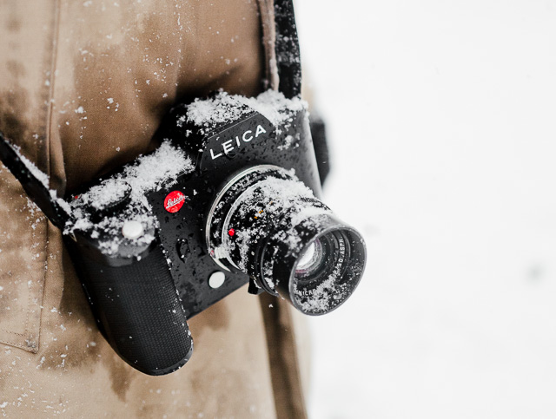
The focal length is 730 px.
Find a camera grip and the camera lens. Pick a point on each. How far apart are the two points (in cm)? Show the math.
Camera grip: pixel (138, 310), depth ≈ 35.4 cm
Camera lens: pixel (284, 239), depth ≈ 34.4 cm
Offset across the image ≈ 7.9 cm
Depth offset = 35.4 − 34.4 = 1.0 cm
Distance = √(offset across the image² + depth offset²) = √(7.9² + 1.0²) = 8.0 cm
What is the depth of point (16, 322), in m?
0.35
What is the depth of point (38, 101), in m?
0.31
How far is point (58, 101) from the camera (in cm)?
31.8
